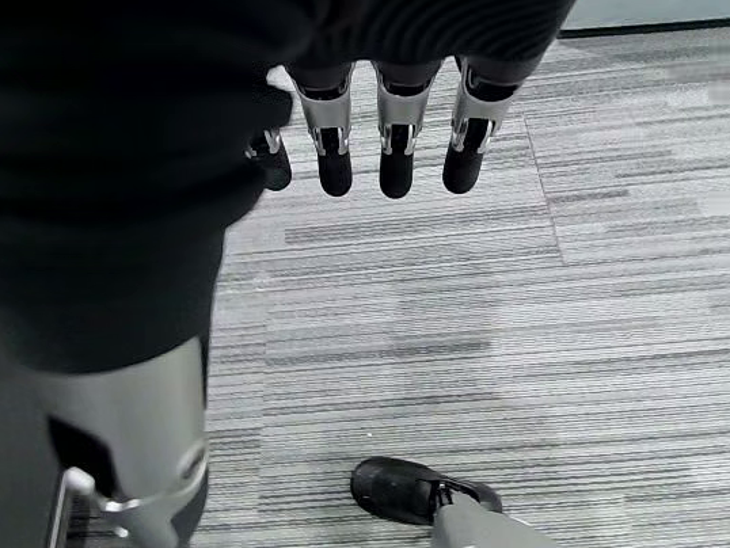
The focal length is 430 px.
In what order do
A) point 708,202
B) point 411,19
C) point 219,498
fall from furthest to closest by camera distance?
point 708,202, point 219,498, point 411,19

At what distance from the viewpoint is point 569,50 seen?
78.5 centimetres

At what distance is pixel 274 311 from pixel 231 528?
0.939 feet

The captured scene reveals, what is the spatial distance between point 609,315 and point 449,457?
29.7 centimetres

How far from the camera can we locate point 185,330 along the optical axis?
0.069 m

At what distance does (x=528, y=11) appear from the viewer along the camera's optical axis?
0.076 m

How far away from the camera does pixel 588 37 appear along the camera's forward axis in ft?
2.602

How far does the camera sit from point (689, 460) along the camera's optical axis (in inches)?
20.80

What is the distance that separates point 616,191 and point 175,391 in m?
0.747

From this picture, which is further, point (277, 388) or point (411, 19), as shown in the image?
point (277, 388)

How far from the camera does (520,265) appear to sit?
0.639 meters

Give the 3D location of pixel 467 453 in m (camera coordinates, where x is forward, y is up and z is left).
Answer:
(0.551, -0.230, -0.131)

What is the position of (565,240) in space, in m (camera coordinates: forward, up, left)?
(0.648, 0.050, -0.301)

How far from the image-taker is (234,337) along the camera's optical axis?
63.2cm

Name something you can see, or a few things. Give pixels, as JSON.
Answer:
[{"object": "grey floor", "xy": [626, 311]}]

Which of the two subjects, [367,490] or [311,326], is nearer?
[367,490]

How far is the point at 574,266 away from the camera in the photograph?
0.632 meters
